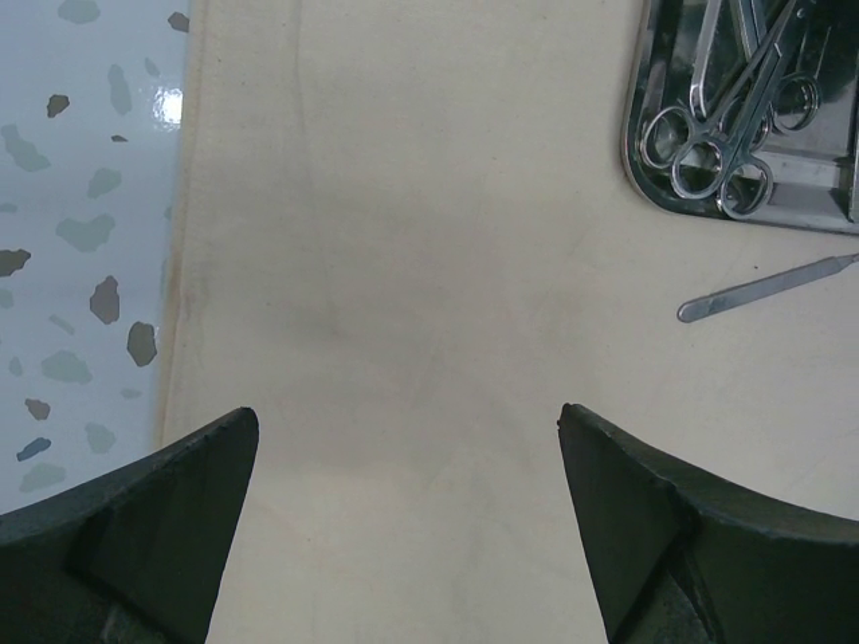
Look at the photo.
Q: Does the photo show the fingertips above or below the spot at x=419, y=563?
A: Above.
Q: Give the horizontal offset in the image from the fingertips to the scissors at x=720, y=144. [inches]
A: 5.6 inches to the right.
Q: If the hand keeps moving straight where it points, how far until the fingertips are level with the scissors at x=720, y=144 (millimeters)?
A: Approx. 146 millimeters.
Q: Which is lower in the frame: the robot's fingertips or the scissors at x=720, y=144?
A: The robot's fingertips.
